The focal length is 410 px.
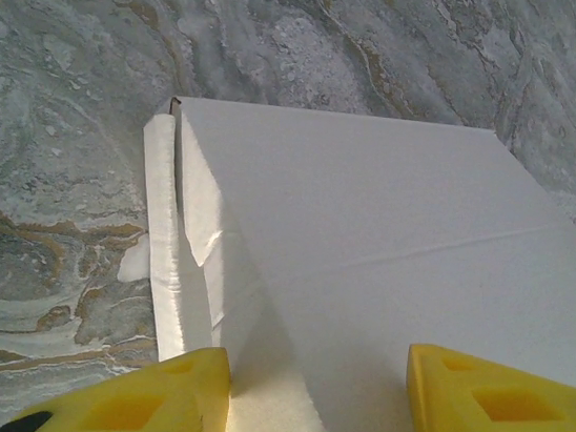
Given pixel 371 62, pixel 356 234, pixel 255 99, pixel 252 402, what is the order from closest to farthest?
pixel 252 402
pixel 356 234
pixel 255 99
pixel 371 62

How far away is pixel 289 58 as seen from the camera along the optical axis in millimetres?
189

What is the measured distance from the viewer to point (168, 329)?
153mm

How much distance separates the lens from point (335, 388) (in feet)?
0.283

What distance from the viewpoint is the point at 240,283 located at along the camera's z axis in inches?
4.09

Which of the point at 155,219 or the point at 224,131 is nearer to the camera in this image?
the point at 224,131

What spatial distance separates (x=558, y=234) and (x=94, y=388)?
0.191 metres

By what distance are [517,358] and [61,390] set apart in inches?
5.66

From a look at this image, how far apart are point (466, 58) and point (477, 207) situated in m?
0.158

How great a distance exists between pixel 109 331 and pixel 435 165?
138 millimetres

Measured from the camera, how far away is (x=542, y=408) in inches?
2.48

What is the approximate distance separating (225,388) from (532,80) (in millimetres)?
354

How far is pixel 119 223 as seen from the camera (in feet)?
0.484

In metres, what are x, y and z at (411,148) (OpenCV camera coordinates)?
(0.051, -0.028, 0.166)

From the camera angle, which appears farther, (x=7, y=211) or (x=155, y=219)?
(x=155, y=219)

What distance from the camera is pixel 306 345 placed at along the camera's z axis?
3.57 inches

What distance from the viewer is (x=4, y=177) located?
0.129 metres

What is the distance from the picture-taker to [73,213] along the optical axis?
0.457ft

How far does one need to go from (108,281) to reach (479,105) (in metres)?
0.259

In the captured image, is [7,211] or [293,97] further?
[293,97]

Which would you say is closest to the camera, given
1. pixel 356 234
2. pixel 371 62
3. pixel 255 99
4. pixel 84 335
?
pixel 356 234

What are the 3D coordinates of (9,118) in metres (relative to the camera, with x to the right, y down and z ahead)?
(-0.085, -0.030, 0.130)

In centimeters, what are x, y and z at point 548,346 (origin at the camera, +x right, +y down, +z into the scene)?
(8.5, 4.2, 12.9)
